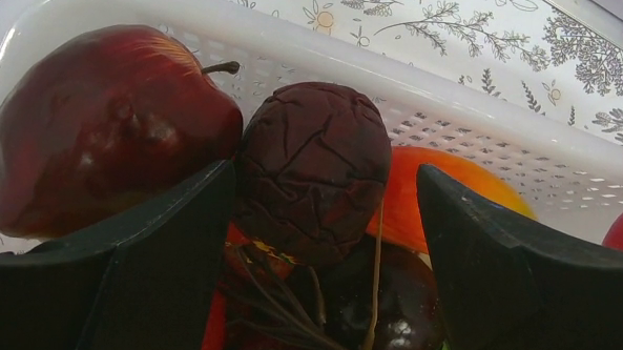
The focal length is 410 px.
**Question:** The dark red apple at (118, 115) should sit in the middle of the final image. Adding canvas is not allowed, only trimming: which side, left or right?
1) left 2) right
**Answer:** 2)

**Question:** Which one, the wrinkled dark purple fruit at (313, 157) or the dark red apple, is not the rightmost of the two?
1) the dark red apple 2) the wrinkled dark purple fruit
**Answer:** 1)

